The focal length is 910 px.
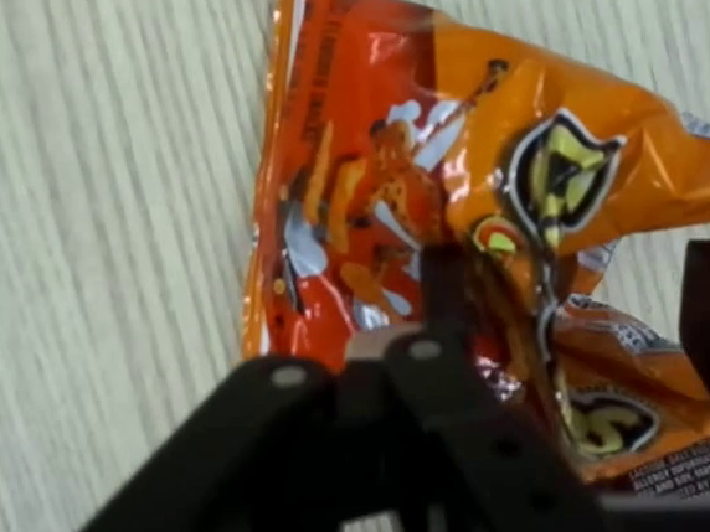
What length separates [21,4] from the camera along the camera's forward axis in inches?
7.98

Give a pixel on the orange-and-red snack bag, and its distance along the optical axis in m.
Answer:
(355, 175), 0.182 m

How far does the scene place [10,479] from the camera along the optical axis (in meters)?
0.218

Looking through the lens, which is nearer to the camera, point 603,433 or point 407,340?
point 407,340

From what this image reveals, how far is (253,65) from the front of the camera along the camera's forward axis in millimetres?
212

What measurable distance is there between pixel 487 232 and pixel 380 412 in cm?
5.2

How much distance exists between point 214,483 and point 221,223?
121 mm

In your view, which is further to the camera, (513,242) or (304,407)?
(513,242)

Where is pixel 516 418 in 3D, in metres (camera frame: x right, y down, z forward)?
(0.018, 0.017, 0.103)

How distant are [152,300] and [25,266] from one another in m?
0.029

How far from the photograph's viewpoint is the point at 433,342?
12.8 cm

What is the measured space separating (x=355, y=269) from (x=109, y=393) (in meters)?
0.073

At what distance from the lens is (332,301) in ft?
0.621

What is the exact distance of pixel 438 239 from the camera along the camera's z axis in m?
0.167

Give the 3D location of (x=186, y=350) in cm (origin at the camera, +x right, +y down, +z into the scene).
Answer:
(-3.9, 2.0, 22.0)

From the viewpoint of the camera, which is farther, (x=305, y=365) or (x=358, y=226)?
(x=358, y=226)

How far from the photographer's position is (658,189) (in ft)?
0.509

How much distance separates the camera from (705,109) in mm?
229
